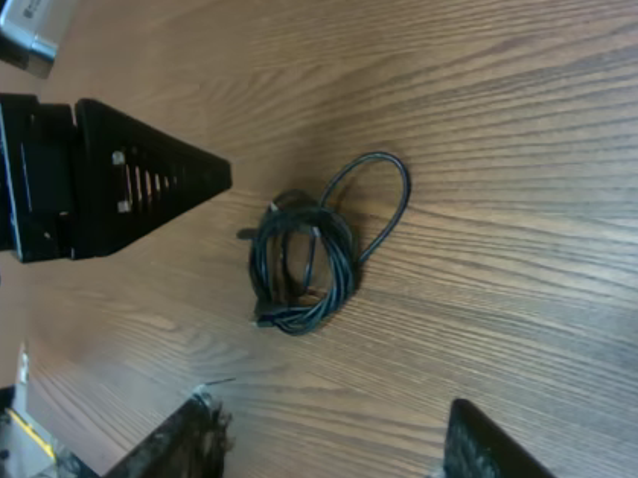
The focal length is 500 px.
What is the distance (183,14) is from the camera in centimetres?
59.1

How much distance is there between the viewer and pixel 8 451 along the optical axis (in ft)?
10.332

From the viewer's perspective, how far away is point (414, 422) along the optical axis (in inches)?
15.08

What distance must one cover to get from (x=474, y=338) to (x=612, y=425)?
99 millimetres

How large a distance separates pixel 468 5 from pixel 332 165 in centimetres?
16.5

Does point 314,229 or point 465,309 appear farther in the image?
point 314,229

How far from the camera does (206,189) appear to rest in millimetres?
261

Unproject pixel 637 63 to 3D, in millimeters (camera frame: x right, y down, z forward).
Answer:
(190, -105, 285)

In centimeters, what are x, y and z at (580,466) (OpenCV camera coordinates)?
(16.6, 14.5, 30.4)

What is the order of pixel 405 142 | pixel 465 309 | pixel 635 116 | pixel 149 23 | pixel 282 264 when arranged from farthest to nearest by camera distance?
pixel 149 23 > pixel 282 264 > pixel 405 142 > pixel 465 309 > pixel 635 116

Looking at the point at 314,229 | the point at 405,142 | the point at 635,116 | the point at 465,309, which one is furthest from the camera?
the point at 314,229

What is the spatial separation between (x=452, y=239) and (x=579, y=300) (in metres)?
0.095

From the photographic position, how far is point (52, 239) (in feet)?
0.654

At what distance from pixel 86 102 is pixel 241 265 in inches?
12.60

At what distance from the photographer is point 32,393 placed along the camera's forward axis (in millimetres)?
893

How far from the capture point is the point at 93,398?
73.6cm

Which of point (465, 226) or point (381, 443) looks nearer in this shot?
point (465, 226)

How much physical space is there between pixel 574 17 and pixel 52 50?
0.299m

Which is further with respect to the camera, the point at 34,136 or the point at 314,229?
the point at 314,229

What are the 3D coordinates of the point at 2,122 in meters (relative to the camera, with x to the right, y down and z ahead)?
(-0.118, -0.044, 0.189)

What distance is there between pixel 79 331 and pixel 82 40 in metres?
0.443

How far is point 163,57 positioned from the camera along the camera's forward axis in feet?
2.025

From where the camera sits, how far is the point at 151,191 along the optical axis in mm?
240
